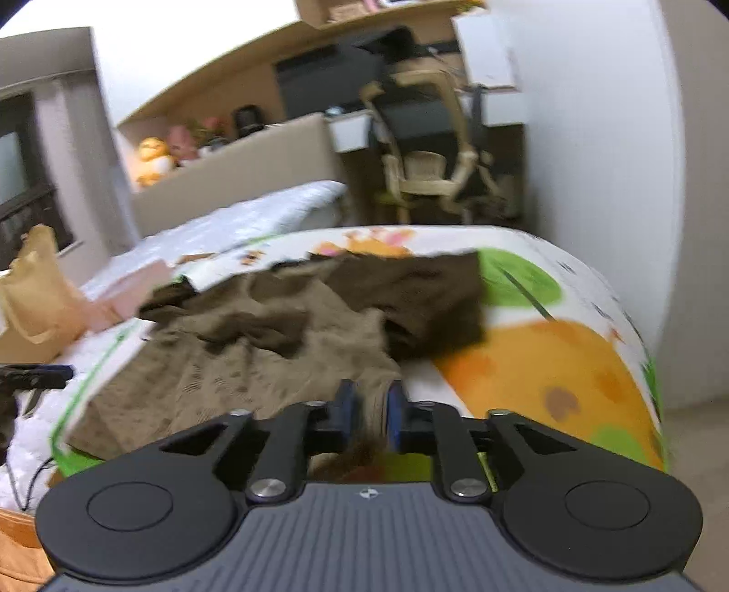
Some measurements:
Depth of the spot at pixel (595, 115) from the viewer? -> 72.8cm
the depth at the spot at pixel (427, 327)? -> 26.4cm
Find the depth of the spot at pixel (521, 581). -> 3.3cm
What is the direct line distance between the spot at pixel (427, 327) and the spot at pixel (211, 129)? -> 217.2cm
